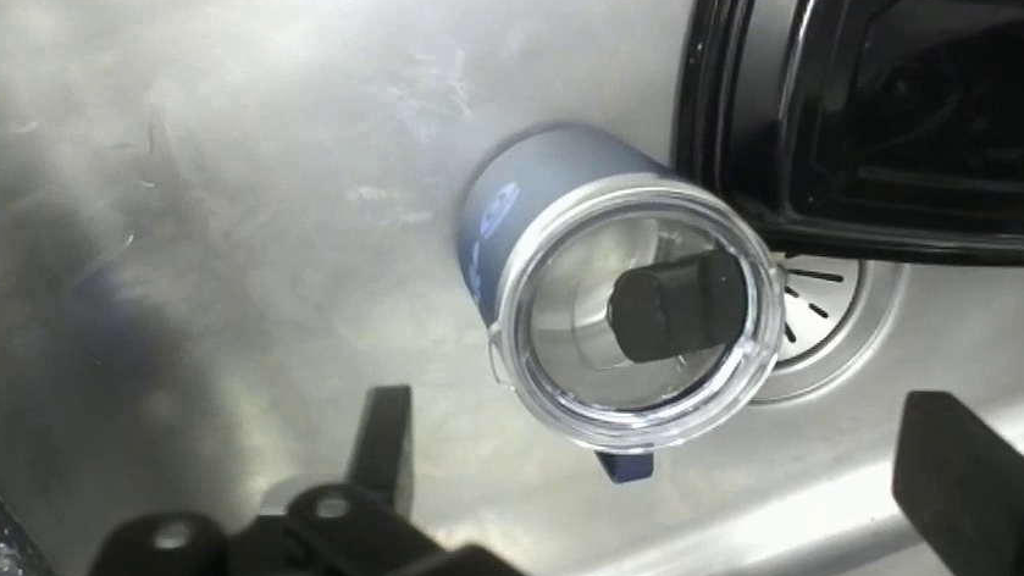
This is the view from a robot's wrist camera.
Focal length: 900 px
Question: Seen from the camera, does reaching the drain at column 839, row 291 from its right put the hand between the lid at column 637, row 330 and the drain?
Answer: no

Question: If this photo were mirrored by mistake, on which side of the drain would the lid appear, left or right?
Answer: right

